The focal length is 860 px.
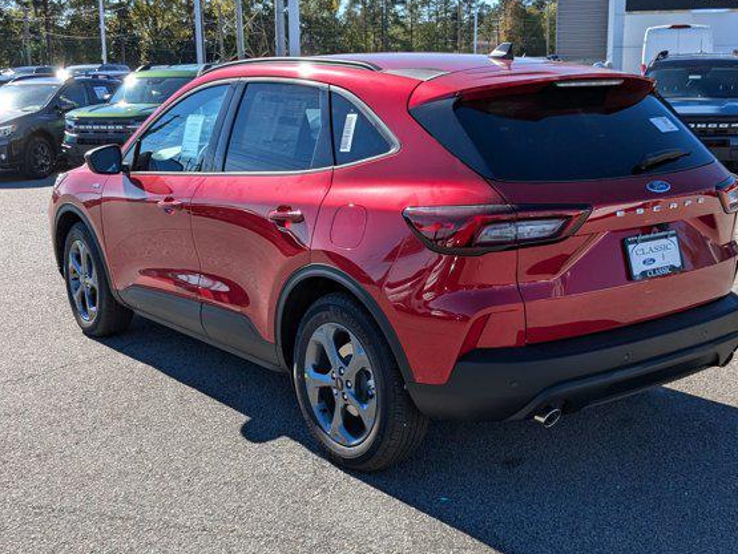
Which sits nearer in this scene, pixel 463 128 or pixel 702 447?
pixel 463 128

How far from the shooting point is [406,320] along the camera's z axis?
328 centimetres

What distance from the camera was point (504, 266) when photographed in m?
3.12

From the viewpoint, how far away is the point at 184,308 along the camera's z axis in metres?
4.71

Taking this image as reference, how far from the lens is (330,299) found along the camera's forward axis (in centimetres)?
367

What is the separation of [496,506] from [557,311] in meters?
0.87

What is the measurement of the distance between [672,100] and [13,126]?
1111cm

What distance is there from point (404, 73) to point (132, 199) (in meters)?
2.08

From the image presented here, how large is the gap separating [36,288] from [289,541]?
4793mm

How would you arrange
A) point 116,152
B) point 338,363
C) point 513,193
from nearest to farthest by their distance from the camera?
point 513,193 → point 338,363 → point 116,152

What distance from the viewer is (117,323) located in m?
5.75

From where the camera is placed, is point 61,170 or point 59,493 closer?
point 59,493

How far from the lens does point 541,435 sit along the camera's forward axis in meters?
4.15

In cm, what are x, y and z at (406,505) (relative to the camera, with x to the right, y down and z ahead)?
(15, 94, 351)

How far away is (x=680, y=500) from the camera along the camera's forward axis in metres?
3.48

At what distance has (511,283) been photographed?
3.14 meters

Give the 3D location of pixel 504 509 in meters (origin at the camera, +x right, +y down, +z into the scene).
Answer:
(0.55, 0.94, 3.46)

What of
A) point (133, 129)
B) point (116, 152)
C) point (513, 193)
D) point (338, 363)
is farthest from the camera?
point (133, 129)

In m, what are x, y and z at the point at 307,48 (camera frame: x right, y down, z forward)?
(-5.62, -21.03, 79.02)

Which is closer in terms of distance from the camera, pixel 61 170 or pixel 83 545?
pixel 83 545

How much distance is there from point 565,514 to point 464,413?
60 centimetres

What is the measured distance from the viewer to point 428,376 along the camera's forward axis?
10.8 feet

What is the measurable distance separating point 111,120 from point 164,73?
143 centimetres
